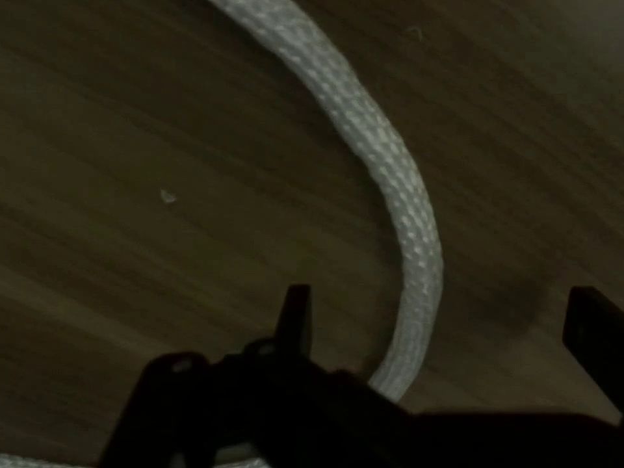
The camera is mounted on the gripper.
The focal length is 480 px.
> From this vantage point, how far off is the spot at (508, 49)?
Options: 7.9 inches | 17.1 inches | 5.3 inches | 11.6 inches
5.3 inches
> From this vantage point, how far off is the spot at (485, 391)?
Options: 5.0 inches | 3.3 inches | 11.7 inches | 7.6 inches
7.6 inches
> From this vantage point, how far off is the spot at (484, 405)?
Options: 2.4 inches | 14.1 inches | 7.8 inches | 4.3 inches
7.8 inches
